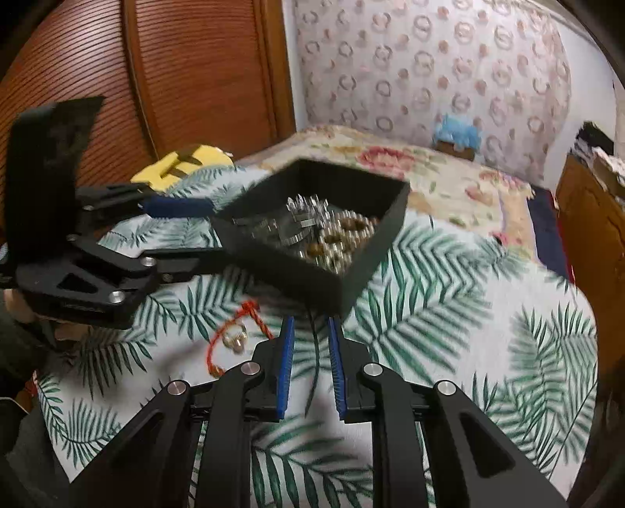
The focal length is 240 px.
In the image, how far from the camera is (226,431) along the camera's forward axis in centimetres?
5.0

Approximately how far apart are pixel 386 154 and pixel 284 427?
119.6 cm

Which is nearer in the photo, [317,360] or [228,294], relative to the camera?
[317,360]

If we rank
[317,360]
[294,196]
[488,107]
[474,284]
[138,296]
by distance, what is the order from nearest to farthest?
[138,296] → [317,360] → [474,284] → [294,196] → [488,107]

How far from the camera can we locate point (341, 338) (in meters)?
0.099

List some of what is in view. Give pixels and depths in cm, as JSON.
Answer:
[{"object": "yellow plush toy", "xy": [183, 166], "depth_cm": 62.9}]

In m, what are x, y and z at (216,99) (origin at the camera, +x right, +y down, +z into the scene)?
(-0.430, -0.741, 0.843)

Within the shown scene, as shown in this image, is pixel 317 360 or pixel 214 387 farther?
pixel 317 360

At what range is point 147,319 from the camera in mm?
189

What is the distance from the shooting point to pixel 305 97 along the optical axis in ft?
6.234

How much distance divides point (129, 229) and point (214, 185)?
165 mm

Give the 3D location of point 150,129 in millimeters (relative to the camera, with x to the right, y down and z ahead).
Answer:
(-606, -506, 652)

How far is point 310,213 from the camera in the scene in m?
0.244

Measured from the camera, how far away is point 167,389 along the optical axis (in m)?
0.061

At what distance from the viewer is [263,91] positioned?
1036 millimetres

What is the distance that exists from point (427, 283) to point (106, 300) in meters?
0.218

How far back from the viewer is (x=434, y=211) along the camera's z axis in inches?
27.87

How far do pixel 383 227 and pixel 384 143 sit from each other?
121.4 centimetres
